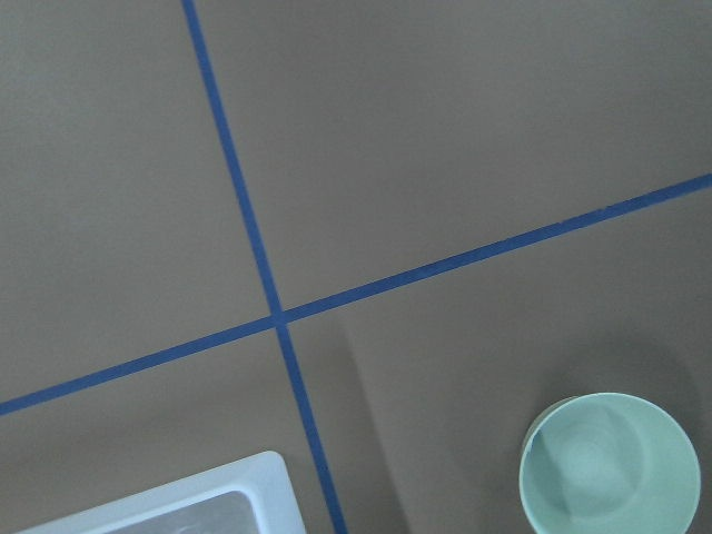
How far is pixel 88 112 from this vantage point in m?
0.440

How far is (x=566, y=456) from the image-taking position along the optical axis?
0.399m

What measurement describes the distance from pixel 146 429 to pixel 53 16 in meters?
0.364

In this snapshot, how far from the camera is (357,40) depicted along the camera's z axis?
16.75 inches

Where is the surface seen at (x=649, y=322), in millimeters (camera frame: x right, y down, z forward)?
(226, 40, 400)

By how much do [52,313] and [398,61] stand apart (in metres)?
0.356

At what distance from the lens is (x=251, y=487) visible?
12.72 inches

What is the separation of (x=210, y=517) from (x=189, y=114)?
33.2 centimetres

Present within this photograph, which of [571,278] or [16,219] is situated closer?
[571,278]

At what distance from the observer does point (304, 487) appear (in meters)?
0.413

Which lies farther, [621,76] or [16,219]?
[16,219]

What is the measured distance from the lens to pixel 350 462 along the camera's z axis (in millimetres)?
412

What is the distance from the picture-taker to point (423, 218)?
1.366 feet

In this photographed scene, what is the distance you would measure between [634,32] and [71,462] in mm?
575

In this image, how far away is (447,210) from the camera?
41.5cm

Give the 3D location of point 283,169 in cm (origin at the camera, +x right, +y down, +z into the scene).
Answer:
(-6.0, -8.3, 42.6)

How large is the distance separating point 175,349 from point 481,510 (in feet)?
0.903

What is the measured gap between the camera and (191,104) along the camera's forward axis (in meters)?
0.434

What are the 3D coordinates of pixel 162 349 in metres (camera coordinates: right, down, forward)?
(-0.159, 0.066, 0.426)

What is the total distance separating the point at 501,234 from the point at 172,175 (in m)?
0.274

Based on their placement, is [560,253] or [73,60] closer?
[560,253]
